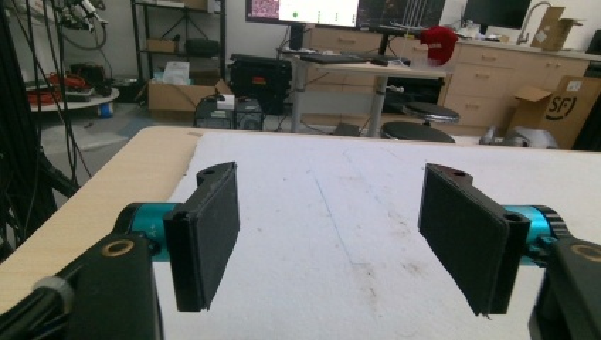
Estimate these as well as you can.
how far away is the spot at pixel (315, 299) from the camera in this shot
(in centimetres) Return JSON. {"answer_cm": 17.8}
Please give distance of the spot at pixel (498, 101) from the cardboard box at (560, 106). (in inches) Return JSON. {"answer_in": 17.6}
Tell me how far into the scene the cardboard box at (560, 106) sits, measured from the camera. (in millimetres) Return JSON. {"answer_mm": 2528}
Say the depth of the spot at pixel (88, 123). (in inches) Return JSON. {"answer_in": 87.3}
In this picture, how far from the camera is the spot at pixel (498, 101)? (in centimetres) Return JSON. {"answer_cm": 277.3}
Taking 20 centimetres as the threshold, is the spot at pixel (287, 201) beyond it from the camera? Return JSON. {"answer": true}
